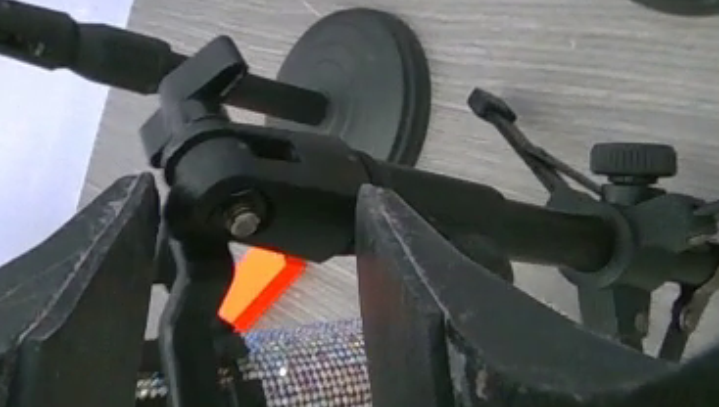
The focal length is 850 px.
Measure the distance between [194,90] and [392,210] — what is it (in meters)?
0.05

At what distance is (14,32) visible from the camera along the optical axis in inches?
11.82

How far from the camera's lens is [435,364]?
78 mm

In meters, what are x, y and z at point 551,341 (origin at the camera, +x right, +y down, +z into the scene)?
(0.018, 0.013, 0.083)

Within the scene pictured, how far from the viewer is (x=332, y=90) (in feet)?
1.33

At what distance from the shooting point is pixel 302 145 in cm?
15.4

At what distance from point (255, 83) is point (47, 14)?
0.329 feet

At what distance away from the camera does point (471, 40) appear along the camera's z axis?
0.37 meters

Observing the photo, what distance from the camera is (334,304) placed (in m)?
0.41

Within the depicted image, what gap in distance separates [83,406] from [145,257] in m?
0.04

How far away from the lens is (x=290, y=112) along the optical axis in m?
0.39

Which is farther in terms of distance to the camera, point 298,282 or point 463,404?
point 298,282

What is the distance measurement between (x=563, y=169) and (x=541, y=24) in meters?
0.06

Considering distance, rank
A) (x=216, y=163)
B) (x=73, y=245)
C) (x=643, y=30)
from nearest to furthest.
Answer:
1. (x=73, y=245)
2. (x=216, y=163)
3. (x=643, y=30)

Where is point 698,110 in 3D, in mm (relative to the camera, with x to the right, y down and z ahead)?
(110, -31, 289)

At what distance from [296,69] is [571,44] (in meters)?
0.15

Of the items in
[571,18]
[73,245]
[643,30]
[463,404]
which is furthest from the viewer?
[571,18]

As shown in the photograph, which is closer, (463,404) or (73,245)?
(463,404)

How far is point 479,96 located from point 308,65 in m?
0.11

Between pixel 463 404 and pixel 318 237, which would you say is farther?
pixel 318 237

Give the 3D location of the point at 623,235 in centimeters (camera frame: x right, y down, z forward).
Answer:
(6.8, 0.8, 23.1)

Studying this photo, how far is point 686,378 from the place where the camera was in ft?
0.13

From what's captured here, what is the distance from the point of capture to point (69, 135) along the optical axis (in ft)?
2.31
